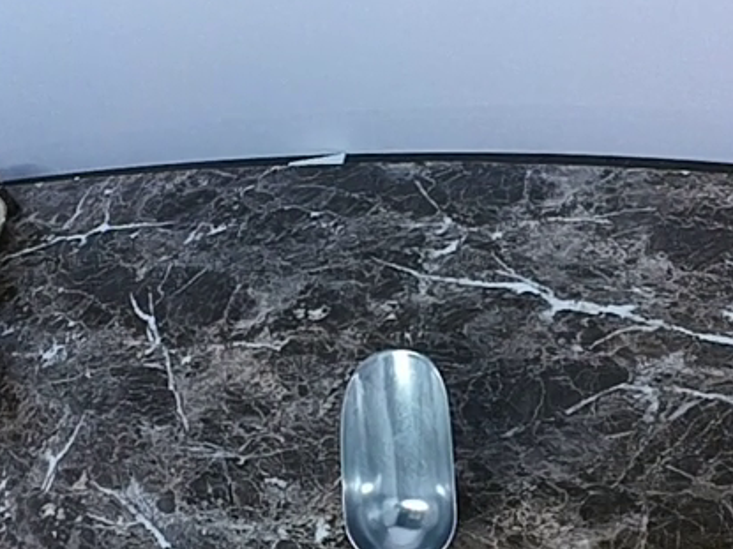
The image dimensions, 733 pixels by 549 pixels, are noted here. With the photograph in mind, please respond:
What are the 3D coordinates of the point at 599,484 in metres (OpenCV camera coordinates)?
(0.128, 0.115, 0.302)

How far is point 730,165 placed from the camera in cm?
44.9

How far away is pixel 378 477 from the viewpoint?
300 mm

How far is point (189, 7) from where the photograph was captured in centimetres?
50.6

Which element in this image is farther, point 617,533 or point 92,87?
point 92,87

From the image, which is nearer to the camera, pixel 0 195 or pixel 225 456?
pixel 225 456

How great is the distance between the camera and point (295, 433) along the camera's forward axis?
0.379 m

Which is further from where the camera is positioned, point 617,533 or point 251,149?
point 251,149

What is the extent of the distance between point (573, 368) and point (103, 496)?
334 millimetres

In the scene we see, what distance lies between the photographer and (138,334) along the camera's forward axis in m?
0.483

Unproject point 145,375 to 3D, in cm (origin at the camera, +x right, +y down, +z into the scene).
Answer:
(-17.4, 7.7, 45.0)

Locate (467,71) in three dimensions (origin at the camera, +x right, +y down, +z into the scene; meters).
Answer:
(0.082, -0.169, 0.480)

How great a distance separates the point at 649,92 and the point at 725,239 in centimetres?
13.5

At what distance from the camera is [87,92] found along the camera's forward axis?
631 millimetres

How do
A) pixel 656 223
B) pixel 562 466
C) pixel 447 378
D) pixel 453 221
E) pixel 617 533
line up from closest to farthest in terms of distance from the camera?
1. pixel 617 533
2. pixel 562 466
3. pixel 447 378
4. pixel 656 223
5. pixel 453 221

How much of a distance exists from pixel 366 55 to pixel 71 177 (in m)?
0.472

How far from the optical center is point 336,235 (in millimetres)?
491

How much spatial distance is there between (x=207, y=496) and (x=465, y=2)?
40.0cm

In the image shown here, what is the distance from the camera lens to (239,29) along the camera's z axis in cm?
51.3

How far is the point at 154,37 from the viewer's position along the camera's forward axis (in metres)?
0.545

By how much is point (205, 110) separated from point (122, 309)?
0.746ft

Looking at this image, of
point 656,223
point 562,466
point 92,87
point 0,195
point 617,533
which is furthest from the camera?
point 0,195

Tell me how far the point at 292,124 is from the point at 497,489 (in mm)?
406
